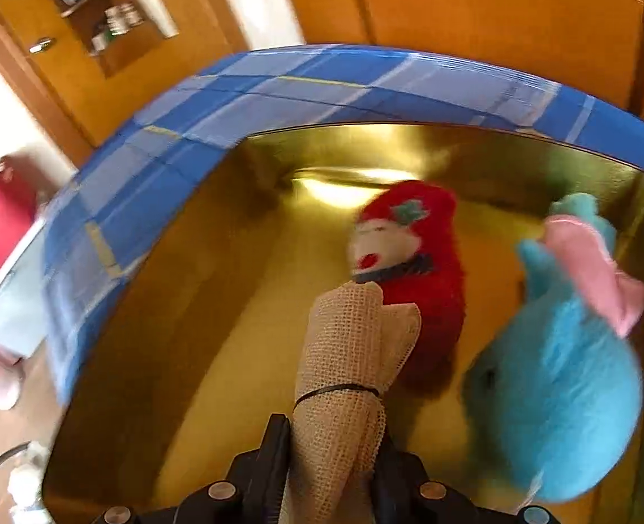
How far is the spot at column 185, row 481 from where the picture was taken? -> Approx. 0.145 m.
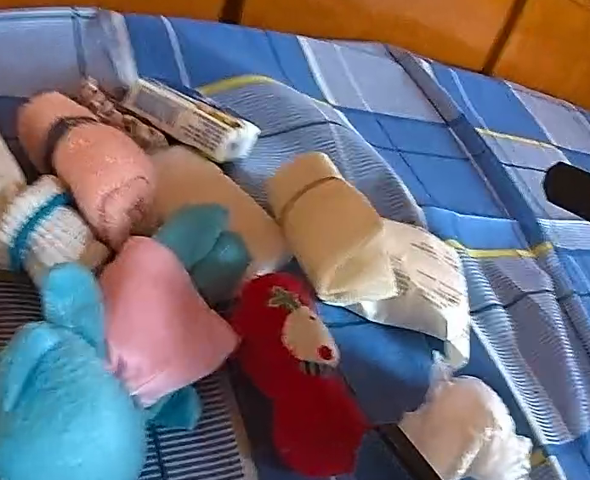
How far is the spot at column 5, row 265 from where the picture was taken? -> Approx. 0.210 m.
